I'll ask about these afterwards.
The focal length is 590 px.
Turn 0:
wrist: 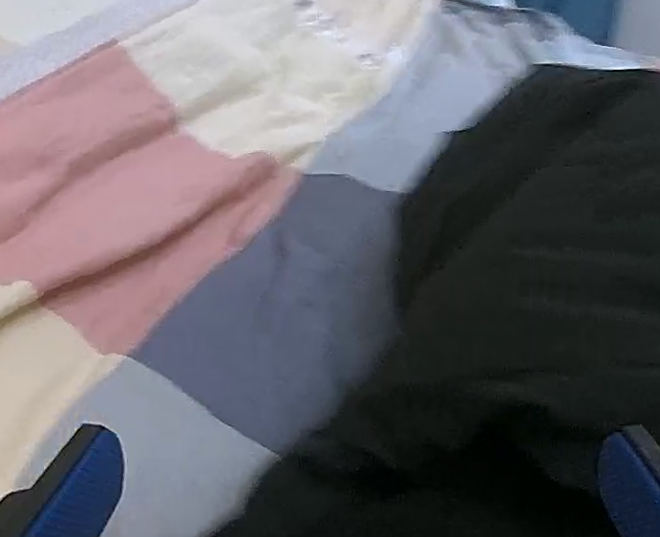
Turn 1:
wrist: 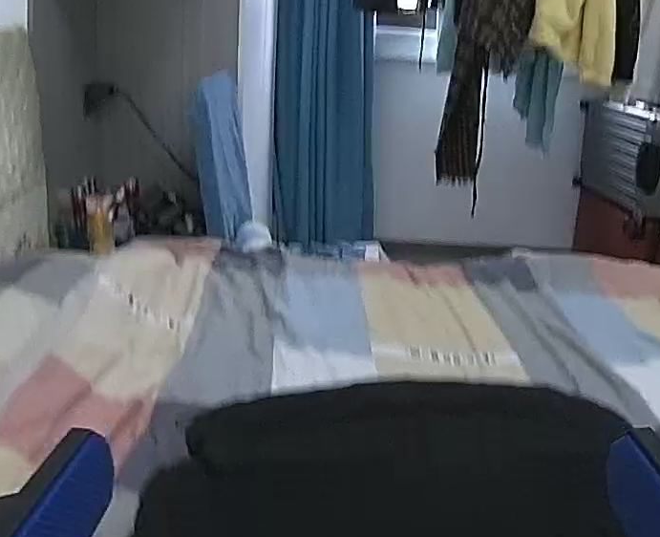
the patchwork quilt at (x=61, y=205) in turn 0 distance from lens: 30.3cm
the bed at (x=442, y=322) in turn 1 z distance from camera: 100.6cm
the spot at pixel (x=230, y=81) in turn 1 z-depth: 149.4cm
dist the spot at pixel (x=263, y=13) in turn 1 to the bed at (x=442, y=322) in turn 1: 126.8cm
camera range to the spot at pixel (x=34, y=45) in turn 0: 34.8cm
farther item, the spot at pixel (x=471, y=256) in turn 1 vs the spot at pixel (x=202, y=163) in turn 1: the spot at pixel (x=471, y=256) in turn 1
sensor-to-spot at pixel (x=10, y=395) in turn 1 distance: 65.8cm
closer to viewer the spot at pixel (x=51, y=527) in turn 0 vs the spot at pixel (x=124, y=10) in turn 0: the spot at pixel (x=51, y=527) in turn 0
